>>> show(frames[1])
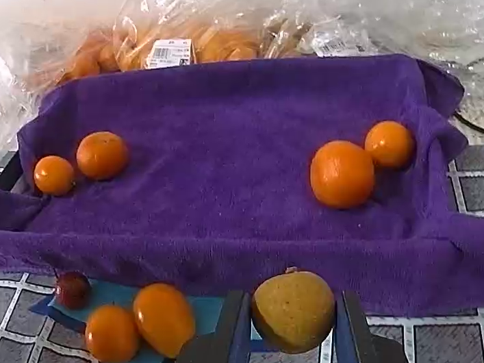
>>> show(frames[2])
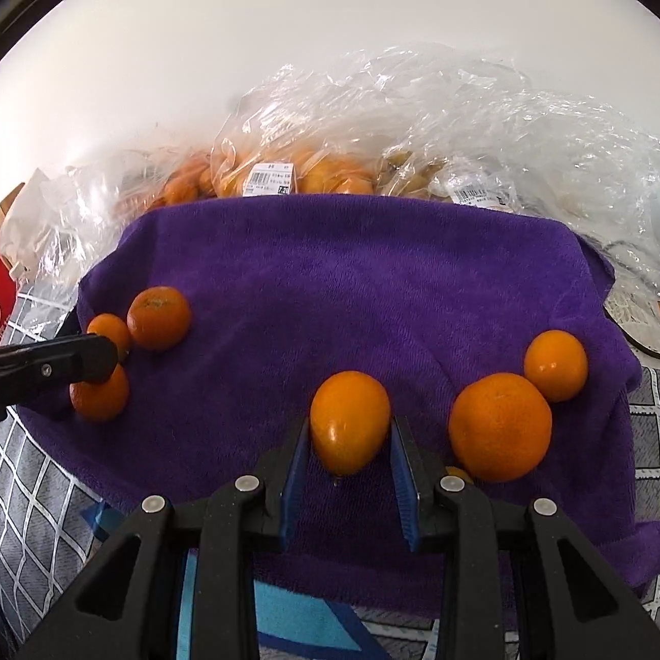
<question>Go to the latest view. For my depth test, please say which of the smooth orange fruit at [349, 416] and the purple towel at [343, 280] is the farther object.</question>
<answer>Comparing the purple towel at [343, 280] and the smooth orange fruit at [349, 416], the more distant object is the purple towel.</answer>
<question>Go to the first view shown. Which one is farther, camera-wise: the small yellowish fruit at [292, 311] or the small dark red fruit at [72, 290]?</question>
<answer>Of the small yellowish fruit at [292, 311] and the small dark red fruit at [72, 290], the more remote from the camera is the small dark red fruit.</answer>
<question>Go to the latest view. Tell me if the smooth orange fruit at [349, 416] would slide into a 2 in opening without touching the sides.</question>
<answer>Yes</answer>
